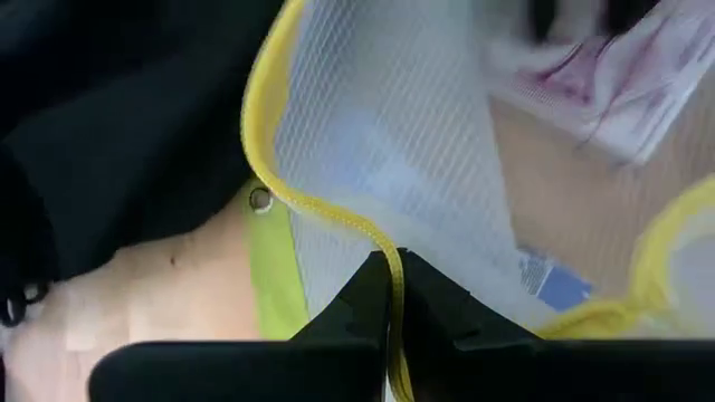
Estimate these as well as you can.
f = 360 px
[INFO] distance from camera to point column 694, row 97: 14.2 cm
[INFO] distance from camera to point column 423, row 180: 15.7 cm
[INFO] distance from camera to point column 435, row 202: 15.6 cm
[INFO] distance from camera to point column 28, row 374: 20.3 cm
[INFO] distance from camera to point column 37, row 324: 20.5 cm
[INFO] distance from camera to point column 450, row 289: 7.7 cm
